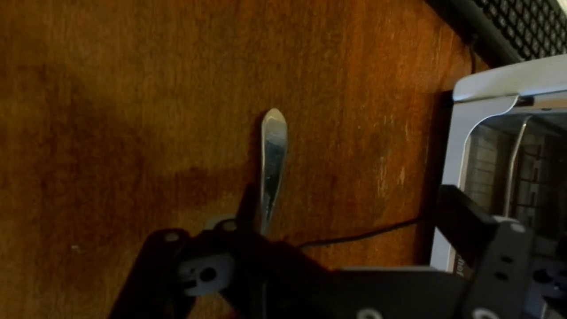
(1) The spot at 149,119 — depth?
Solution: around 6.8in
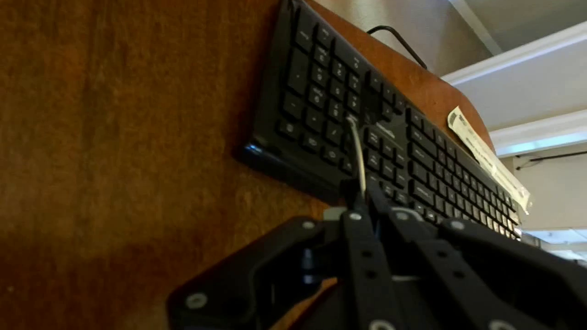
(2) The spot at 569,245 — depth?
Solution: around 105.2in
